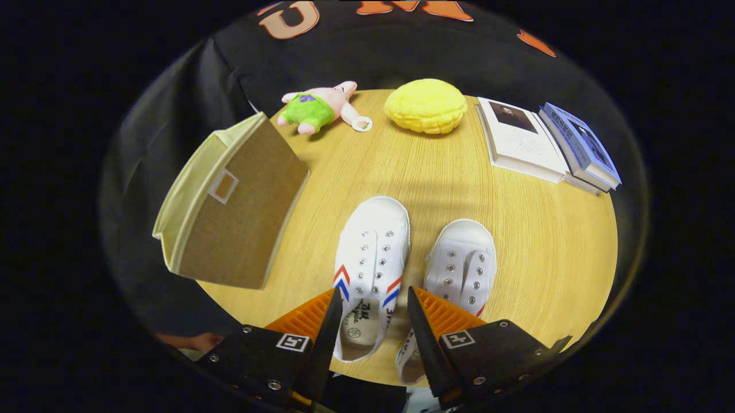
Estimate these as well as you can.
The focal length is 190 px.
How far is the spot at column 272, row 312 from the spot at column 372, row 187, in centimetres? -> Around 28.8 cm.
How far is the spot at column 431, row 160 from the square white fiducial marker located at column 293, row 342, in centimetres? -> Around 33.4 cm.
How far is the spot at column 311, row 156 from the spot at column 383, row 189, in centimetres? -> Around 20.0 cm.
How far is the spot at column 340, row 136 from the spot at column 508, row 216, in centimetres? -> Around 38.4 cm.
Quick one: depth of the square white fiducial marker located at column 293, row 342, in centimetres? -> 6.1 cm.
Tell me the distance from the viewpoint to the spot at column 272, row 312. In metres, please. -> That's 0.229 m.
